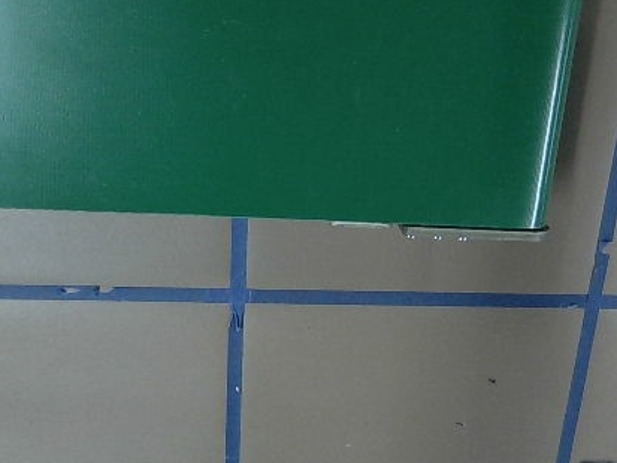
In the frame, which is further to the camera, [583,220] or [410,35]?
[583,220]

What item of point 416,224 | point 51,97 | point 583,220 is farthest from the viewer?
point 583,220

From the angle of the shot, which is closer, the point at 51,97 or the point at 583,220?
the point at 51,97

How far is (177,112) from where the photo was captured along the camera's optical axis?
1.121ft

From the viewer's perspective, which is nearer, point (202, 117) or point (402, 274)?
point (202, 117)

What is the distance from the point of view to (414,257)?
1.477ft

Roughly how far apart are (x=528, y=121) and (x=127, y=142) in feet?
0.66

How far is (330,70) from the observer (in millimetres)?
340

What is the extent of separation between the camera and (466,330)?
46.9cm

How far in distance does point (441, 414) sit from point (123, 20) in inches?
13.08

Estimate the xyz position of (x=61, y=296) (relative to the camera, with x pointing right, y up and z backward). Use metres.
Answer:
(-0.157, -0.042, -0.444)

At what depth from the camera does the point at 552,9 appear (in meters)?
0.34

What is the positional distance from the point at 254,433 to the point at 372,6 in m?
0.30

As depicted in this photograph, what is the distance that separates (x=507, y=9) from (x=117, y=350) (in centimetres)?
31.4

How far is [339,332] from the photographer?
463mm

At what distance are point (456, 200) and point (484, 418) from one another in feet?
0.67

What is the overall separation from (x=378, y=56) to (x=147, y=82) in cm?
11.3

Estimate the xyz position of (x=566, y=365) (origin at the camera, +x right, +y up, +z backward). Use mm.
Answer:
(179, -93, -481)

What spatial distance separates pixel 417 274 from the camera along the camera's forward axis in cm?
45.4

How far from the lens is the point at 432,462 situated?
19.68 inches

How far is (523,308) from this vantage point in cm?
46.6

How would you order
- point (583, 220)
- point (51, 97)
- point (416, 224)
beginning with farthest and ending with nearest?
1. point (583, 220)
2. point (416, 224)
3. point (51, 97)

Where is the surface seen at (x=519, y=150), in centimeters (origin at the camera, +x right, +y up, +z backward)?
(10.8, 4.2, -35.6)
